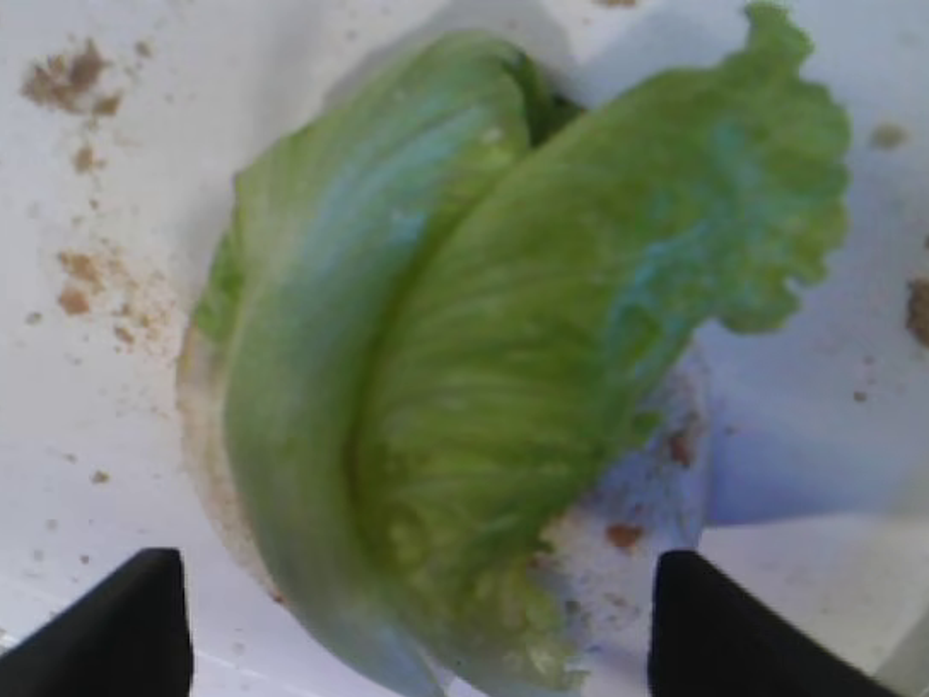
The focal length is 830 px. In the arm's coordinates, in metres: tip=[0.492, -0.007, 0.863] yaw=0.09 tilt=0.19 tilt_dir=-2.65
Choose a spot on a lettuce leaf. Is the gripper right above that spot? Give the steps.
Lettuce leaf: at (677, 212)
Going straight down, the gripper lands at: (422, 604)
Error right in the image ≈ 0.028 m
Error up in the image ≈ 0.059 m
Image right, in the arm's axes = (cos(yaw), sin(yaw)) = (cos(0.09), sin(0.09)) = (0.996, 0.090)
Image up, in the arm's axes = (-sin(yaw), cos(yaw)) = (-0.090, 0.996)
Move = error right × image right + error up × image up = 0.028 × (0.996, 0.090) + 0.059 × (-0.090, 0.996) = (0.023, 0.061) m
Target = tip + move = (0.492, -0.007) + (0.023, 0.061) = (0.515, 0.054) m
Distance to move = √(0.023² + 0.061²) = 0.065 m
Lined up (within 0.02 m)? 0.065 ≥ 0.02, so no
